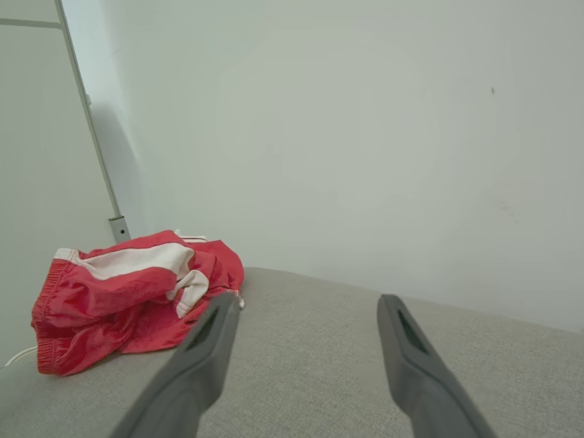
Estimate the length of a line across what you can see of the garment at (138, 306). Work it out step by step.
Physical size: about 12.3 cm
Edges: (127, 240), (146, 351)
Apparent size = sqrt((146 - 127)^2 + (351 - 240)^2) = 113 px
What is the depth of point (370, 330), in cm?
36.3
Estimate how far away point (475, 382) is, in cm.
27.5
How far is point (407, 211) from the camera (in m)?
0.604
